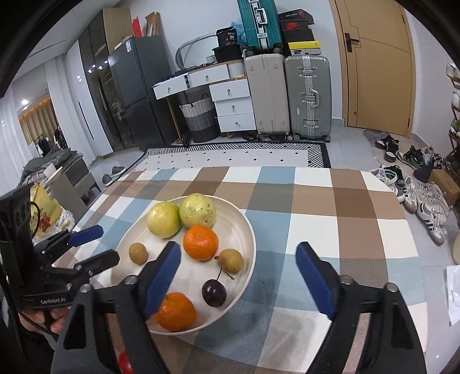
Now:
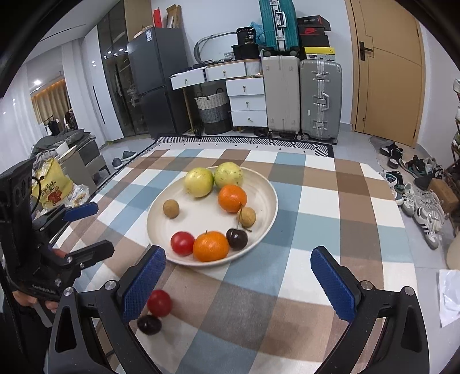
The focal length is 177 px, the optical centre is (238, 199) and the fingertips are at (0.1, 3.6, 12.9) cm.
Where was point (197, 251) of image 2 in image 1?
[159, 318]
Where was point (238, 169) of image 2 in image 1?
[205, 204]
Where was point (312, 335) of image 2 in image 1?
out of view
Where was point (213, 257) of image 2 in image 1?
[177, 326]
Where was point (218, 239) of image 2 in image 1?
[179, 308]
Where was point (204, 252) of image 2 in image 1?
[167, 322]
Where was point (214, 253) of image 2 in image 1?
[177, 323]
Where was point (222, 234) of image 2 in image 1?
[185, 296]
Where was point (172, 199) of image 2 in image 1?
[137, 243]
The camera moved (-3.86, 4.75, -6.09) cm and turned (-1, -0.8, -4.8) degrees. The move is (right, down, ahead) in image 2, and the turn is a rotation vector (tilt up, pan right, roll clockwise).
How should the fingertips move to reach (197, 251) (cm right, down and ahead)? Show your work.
In image 1: (159, 318)
Lens distortion: too large to triangulate
Depth ≈ 19.8 cm
Right of the camera ≈ -4.9 cm
Down from the camera ≈ 6.2 cm
Offset = (right, down, depth) - fingertips = (-4.9, 6.2, 19.8) - (0.1, 3.6, 12.9) = (-5.0, 2.6, 6.9) cm
Between the fingers? no
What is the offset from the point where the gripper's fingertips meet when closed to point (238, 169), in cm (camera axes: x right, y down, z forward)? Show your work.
In image 1: (205, 204)
Lens distortion: small
Corrected for the turn = (205, 204) rotated by (1, 0.8, 4.8) degrees = (207, 198)
Disparity in x = 207 - 238 = -31 px
Pixels from centre = 207 - 238 = -31 px
Depth = (focal length · move right - pixels from centre · move ahead) / disparity = (177 · (-3.86) - (-31) · (-6.09)) / (-31) = (-683.22 - 188.79) / (-31) = -872.01 / (-31) = 28.1 cm
Right of the camera = (x - centre x) · depth / focal length = (238 - 238) · 28.1 / 177 = 0.0 cm
Down from the camera = (y - centre y) · depth / focal length = (169 - 199) · 28.1 / 177 = -4.8 cm
Offset = (right, down, depth) - fingertips = (0.0, -4.8, 28.1) - (0.1, 3.6, 12.9) = (-0.1, -8.4, 15.2) cm
Between the fingers? no
